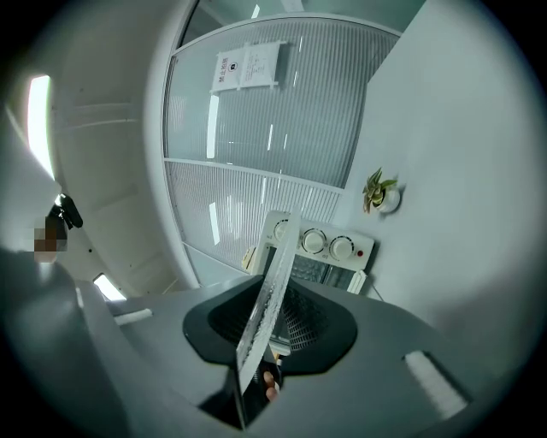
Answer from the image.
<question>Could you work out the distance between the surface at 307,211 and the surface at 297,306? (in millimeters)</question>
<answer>Somewhere around 748 mm.</answer>
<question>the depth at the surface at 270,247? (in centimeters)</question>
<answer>Maybe 29.5 cm.</answer>
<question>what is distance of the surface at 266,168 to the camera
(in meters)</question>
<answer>0.774 m or so.</answer>
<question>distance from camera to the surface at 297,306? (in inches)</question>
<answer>It's roughly 3.4 in from the lens.</answer>
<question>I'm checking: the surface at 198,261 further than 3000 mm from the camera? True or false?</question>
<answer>false</answer>
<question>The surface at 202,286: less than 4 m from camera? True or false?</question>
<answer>true</answer>
